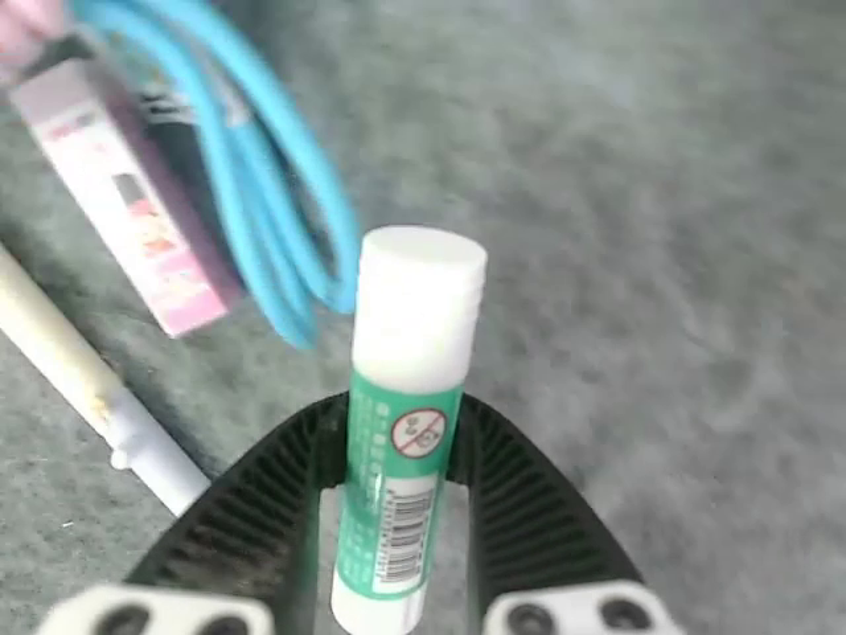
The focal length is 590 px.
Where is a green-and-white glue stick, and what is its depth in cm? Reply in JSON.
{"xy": [403, 398], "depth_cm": 10.6}
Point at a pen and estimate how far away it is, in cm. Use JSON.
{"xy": [79, 384], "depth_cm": 15.9}
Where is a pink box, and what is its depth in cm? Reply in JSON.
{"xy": [120, 199], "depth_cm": 13.1}
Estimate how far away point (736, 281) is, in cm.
15.7
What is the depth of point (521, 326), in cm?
16.0
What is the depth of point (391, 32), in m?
0.14
